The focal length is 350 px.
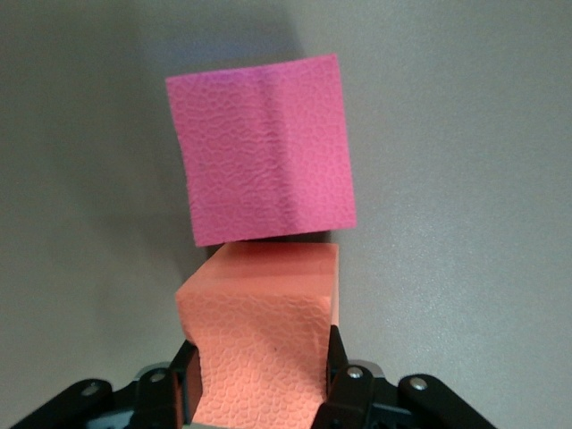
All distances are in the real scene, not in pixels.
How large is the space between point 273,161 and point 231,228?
3.2cm

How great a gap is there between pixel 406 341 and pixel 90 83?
222mm

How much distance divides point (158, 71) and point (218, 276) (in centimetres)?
11.4

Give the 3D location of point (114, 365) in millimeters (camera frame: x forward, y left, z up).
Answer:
(209, 106, -91)

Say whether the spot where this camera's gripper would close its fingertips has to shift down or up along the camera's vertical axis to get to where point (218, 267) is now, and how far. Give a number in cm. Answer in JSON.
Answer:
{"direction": "up", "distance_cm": 3.7}

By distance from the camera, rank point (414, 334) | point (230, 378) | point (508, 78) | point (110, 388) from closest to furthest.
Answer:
point (110, 388), point (230, 378), point (508, 78), point (414, 334)

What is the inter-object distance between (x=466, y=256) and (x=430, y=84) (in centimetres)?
9.0

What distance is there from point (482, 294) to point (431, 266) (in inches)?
1.24

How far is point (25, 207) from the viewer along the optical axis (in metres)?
0.198

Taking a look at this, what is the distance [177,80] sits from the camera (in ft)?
0.435

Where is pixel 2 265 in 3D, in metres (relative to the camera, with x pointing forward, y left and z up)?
(0.205, 0.171, -0.030)

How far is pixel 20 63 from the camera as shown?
18.5 centimetres

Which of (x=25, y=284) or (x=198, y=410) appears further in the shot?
(x=25, y=284)

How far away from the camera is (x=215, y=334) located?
0.431 ft

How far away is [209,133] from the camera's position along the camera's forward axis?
13.6 cm

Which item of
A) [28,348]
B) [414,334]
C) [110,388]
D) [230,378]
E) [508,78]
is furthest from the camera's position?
[28,348]

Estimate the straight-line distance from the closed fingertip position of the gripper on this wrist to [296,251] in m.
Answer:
0.045

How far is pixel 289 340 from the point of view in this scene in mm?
128

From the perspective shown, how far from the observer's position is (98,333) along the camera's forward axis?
207mm

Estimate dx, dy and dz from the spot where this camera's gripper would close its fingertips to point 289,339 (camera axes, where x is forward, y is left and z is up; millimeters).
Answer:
(-36, -11, 14)

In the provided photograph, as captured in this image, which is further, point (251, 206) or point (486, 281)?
point (486, 281)

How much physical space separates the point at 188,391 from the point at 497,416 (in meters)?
0.178

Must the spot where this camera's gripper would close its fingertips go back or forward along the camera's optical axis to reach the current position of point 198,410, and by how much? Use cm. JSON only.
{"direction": "back", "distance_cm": 2.7}

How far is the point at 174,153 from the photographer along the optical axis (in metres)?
0.186

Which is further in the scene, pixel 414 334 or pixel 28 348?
pixel 28 348

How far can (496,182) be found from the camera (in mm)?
173

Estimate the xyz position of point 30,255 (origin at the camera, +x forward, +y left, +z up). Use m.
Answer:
(0.202, 0.152, -0.023)
